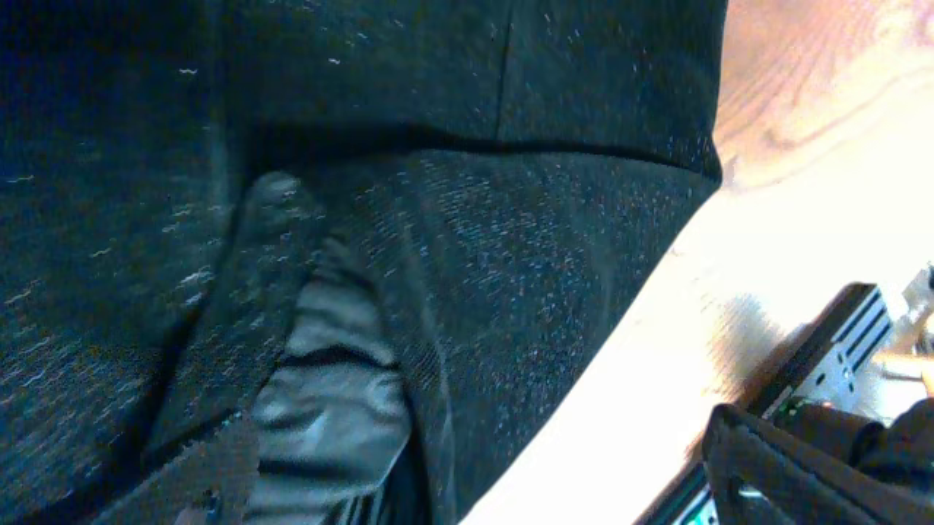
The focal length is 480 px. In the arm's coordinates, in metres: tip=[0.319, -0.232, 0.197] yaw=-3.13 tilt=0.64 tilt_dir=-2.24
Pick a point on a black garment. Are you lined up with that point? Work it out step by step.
Black garment: pixel (488, 129)
Where the gripper would land if lowered vertically: (330, 332)
Error right in the image ≈ 0.098 m
Error up in the image ≈ 0.126 m
Image right, in the arm's axes = (cos(yaw), sin(yaw)) = (cos(-3.13), sin(-3.13)) = (-1.000, -0.012)
Image up, in the arm's axes = (-sin(yaw), cos(yaw)) = (0.012, -1.000)
Move = error right × image right + error up × image up = 0.098 × (-1.000, -0.012) + 0.126 × (0.012, -1.000) = (-0.096, -0.127) m
Goal = tip + move = (0.319, -0.232) + (-0.096, -0.127) = (0.223, -0.359) m
Length of the move = √((-0.096)² + (-0.127)²) = 0.159 m
Lined up (within 0.02 m)? 0.159 ≥ 0.02, so no
